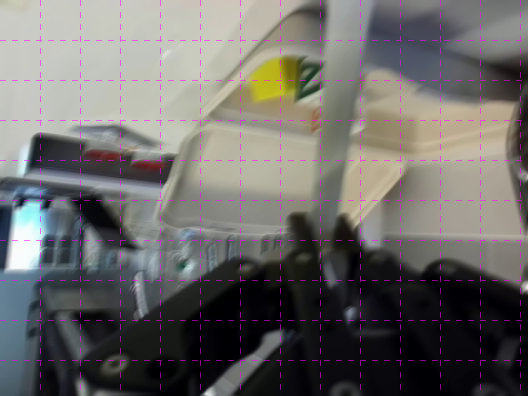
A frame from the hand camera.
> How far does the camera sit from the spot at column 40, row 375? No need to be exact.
2095 mm
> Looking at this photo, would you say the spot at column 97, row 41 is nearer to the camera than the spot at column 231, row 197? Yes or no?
yes
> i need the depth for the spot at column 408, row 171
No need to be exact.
649 mm
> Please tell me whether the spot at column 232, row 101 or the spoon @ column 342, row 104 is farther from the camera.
the spot at column 232, row 101
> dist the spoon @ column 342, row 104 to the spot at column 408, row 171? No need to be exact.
552 mm
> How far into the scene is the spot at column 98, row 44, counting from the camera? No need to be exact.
267 mm
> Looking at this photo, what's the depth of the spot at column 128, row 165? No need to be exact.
1114 mm
